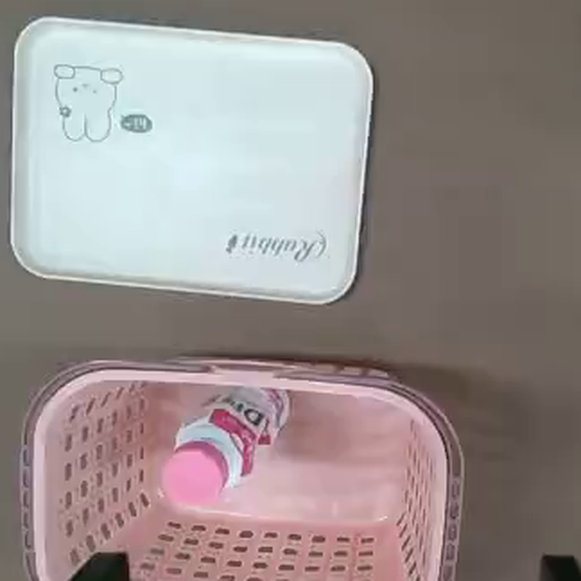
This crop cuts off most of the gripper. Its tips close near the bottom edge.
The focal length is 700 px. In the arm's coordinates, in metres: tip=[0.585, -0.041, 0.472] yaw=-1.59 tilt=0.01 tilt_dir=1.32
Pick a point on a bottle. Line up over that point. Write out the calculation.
Bottle: at (217, 442)
Going straight down, the gripper lands at: (383, 331)
Gap right in the picture ≈ -0.105 m
Gap up in the picture ≈ -0.053 m
Picture right, in the arm's axes = (cos(yaw), sin(yaw)) = (cos(-1.59), sin(-1.59)) = (-0.019, -1.000)
Picture up, in the arm's axes = (-sin(yaw), cos(yaw)) = (1.000, -0.019)
Move = gap right × picture right + gap up × picture up = -0.105 × (-0.019, -1.000) + (-0.053) × (1.000, -0.019) = (-0.051, 0.106) m
Goal = tip + move = (0.585, -0.041) + (-0.051, 0.106) = (0.534, 0.065) m
Distance to move = √((-0.051)² + 0.106²) = 0.118 m
Already lined up (within 0.02 m)? 0.118 ≥ 0.02, so no
